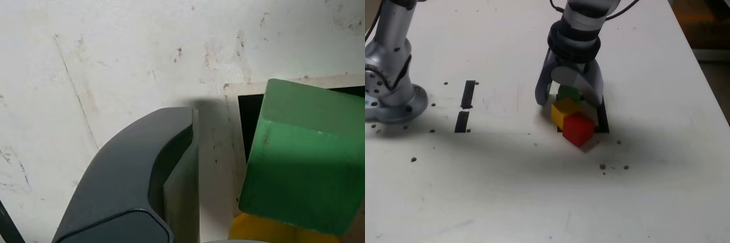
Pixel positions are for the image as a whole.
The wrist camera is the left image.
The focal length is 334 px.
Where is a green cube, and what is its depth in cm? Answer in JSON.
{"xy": [311, 165], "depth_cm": 10.3}
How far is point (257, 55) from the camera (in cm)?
13.0
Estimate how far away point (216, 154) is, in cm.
16.0
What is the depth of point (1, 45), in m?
0.159
